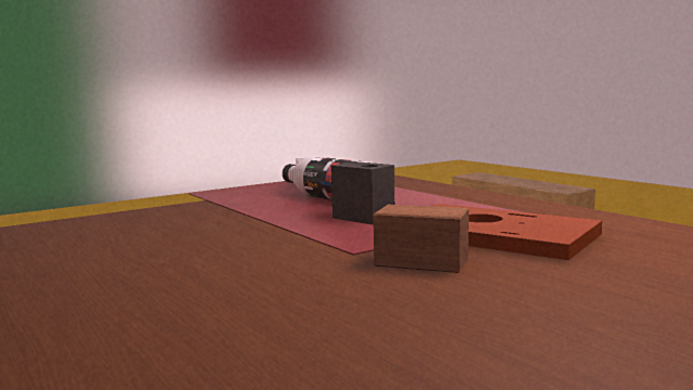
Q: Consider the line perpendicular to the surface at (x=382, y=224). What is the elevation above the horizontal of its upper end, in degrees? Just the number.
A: 0
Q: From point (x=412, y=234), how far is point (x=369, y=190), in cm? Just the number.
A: 18.5
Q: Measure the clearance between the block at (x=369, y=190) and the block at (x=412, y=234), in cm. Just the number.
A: 12.4
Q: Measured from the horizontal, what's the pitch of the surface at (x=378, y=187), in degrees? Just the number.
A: 90
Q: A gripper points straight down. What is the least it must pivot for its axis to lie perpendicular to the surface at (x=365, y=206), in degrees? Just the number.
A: 90
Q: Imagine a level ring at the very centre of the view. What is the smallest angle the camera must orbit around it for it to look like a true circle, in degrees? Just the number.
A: 80
